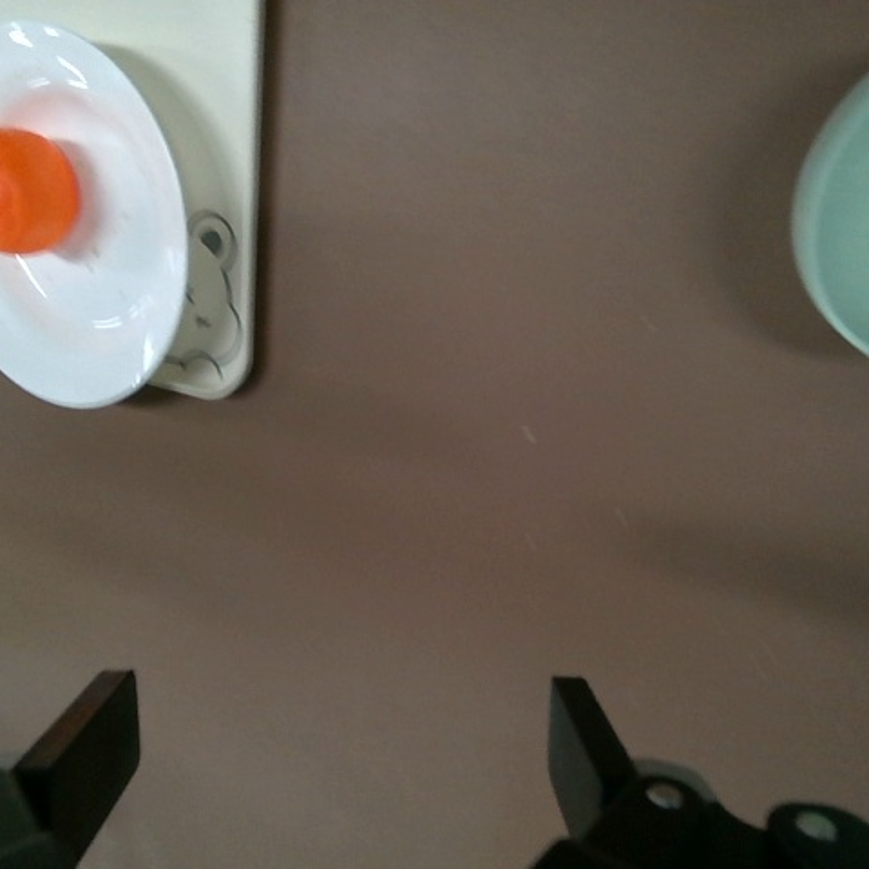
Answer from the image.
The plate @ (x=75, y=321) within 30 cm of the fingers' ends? no
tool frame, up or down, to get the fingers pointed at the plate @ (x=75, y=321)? up
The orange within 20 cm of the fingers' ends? no
